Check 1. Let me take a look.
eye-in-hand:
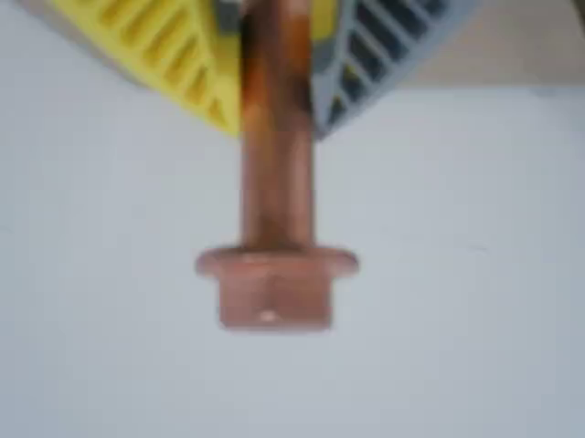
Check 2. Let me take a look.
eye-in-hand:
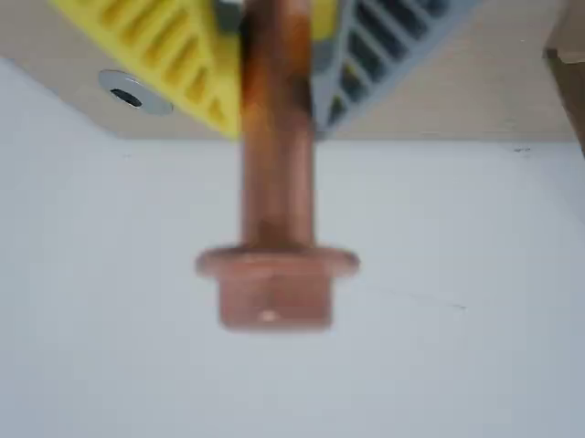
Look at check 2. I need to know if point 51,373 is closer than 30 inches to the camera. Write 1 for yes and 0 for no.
1
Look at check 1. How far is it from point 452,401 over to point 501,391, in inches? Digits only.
1.8
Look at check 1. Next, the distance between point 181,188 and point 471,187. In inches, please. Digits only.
10.7
